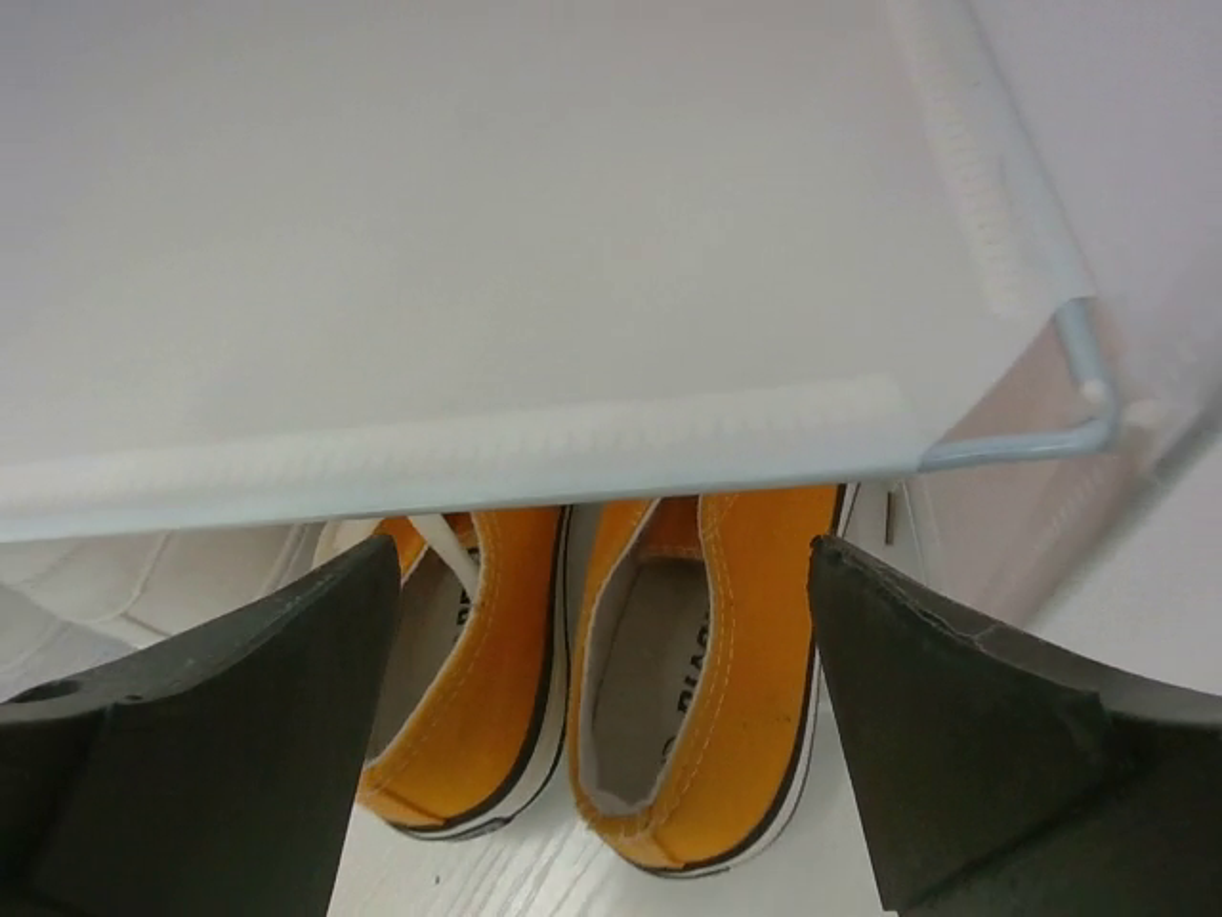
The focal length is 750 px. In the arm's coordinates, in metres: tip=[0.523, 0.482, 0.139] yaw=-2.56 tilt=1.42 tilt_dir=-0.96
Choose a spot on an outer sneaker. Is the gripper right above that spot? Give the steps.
Outer sneaker: at (728, 692)
Going straight down, the gripper lands at: (601, 545)
Gap right in the picture ≈ 0.021 m
Gap up in the picture ≈ -0.020 m
Picture right, in the arm's axes = (cos(yaw), sin(yaw)) = (cos(-2.56), sin(-2.56)) = (-0.836, -0.549)
Picture up, in the arm's axes = (-sin(yaw), cos(yaw)) = (0.549, -0.836)
Move = gap right · picture right + gap up · picture up = 0.021 · (-0.836, -0.549) + (-0.020) · (0.549, -0.836) = (-0.029, 0.005) m
Goal = tip + move = (0.523, 0.482) + (-0.029, 0.005) = (0.494, 0.487) m
Length of the move = √((-0.029)² + 0.005²) = 0.029 m
Lined up (within 0.02 m)? 0.029 ≥ 0.02, so no
